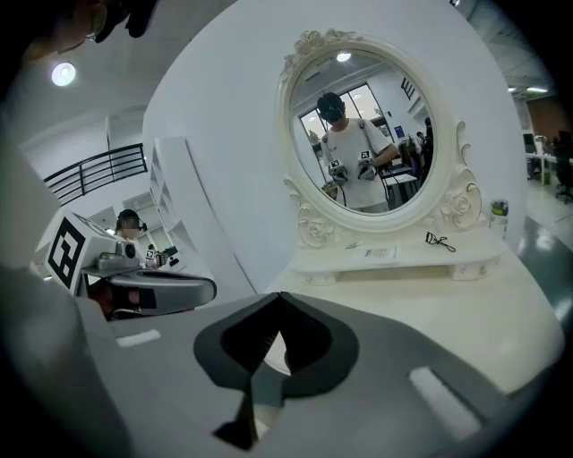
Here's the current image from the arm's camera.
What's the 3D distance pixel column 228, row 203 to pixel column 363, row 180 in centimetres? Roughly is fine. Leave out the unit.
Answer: 77
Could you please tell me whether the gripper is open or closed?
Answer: It looks partly open.
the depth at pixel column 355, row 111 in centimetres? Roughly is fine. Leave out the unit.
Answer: 32
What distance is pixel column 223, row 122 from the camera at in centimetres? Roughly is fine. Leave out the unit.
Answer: 59
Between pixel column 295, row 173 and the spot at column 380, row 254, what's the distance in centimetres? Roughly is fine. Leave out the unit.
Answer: 39
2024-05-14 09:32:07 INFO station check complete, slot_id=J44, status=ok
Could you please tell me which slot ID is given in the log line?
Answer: The slot ID in the log line is J44.
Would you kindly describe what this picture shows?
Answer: A fisheye view from a gripper shows a white vanity table with an ornate oval mirror, in which a person wearing a headset and holding devices is reflected, with an office-like room around it.
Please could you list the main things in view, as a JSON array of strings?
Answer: ["gripper jaws", "ornate oval mirror", "white vanity table", "eyelash curler", "black-and-white square marker", "reflected person wearing a headset", "black railing", "ceiling light", "white shelves"]
